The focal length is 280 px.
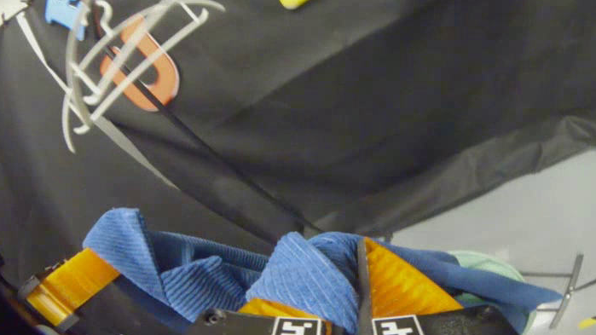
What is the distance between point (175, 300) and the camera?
116 millimetres

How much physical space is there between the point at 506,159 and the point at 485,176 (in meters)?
0.130

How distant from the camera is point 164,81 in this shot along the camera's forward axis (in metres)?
0.703

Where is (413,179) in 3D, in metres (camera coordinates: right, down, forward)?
(0.505, 0.069, 1.122)

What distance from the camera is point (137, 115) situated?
76.1 centimetres

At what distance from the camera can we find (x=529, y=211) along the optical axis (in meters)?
0.851

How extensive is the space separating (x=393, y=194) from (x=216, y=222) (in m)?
0.763

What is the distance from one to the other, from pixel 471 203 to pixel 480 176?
0.513ft

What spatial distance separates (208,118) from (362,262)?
0.796 m

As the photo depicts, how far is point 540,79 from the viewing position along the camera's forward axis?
0.614m

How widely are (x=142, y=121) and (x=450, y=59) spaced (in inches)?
38.10

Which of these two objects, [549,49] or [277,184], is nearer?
[549,49]

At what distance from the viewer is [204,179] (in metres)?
0.928

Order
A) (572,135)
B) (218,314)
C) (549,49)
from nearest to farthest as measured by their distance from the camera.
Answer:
(218,314), (549,49), (572,135)

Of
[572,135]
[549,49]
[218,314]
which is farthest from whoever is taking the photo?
[572,135]

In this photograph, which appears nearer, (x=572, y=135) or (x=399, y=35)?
(x=399, y=35)

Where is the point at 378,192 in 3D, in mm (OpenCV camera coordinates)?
(349, 129, 1164)

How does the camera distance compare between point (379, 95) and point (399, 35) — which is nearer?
point (399, 35)

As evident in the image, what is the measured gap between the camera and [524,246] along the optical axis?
0.786 meters

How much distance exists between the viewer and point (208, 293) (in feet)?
0.408

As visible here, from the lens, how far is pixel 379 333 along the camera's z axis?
0.213ft

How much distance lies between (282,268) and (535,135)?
4.231ft

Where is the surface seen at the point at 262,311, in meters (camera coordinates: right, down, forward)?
(-0.016, 0.061, 0.088)
